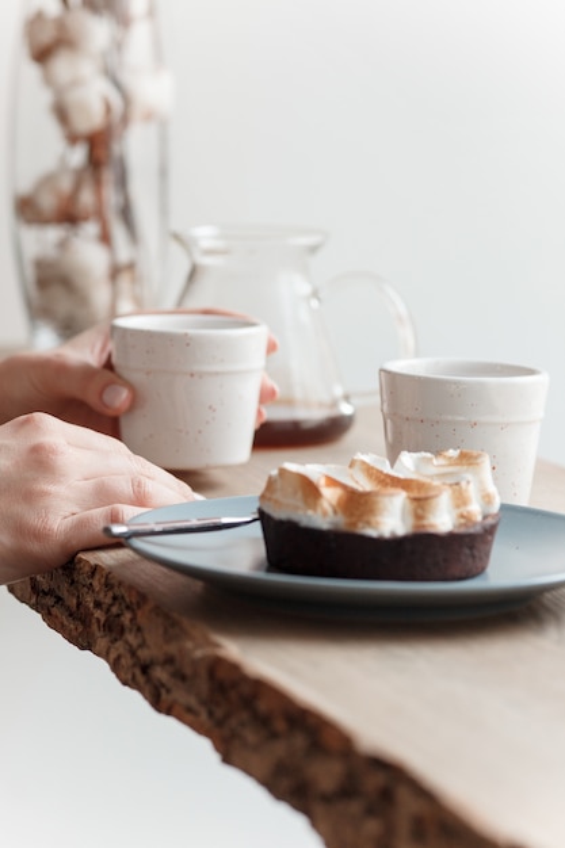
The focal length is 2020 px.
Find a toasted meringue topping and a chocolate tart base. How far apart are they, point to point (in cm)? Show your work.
Toasted meringue topping: pixel (386, 492), depth ≈ 83.8 cm
Chocolate tart base: pixel (378, 553), depth ≈ 83.9 cm
Difference across the image ≈ 2.6 cm
Depth difference = 83.9 - 83.8 = 0.1 cm
Straight-line distance = sqrt(difference across the image^2 + depth difference^2) = sqrt(2.6^2 + 0.1^2) = 2.6 cm
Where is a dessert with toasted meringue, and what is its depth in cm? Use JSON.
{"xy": [384, 518], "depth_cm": 83.7}
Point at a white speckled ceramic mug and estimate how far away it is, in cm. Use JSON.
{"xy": [468, 413], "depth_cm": 102.0}
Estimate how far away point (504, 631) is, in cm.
85.1
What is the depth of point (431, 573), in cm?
84.4
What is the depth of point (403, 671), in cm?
80.1
